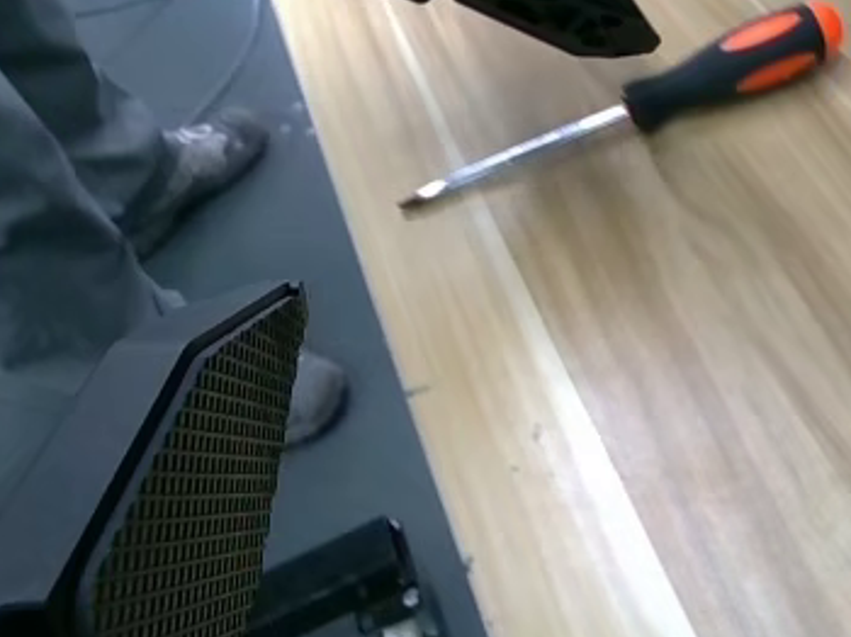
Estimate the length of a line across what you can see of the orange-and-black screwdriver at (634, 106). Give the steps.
True size ≈ 17.5 cm
Edge pixels: (408, 197), (841, 23)
Apparent size = √((841 − 408)² + (197 − 23)²) = 467 px
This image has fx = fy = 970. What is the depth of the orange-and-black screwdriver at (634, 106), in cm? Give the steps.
Depth = focal length × true size ÷ apparent size = 970 × 17.5 ÷ 467 = 36.3 cm
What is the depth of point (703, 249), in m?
0.330
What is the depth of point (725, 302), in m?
0.316
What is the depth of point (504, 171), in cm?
37.3
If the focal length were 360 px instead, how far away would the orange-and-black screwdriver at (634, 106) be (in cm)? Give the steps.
Depth = focal length × true size ÷ apparent size = 360 × 17.5 ÷ 467 = 13.5 cm
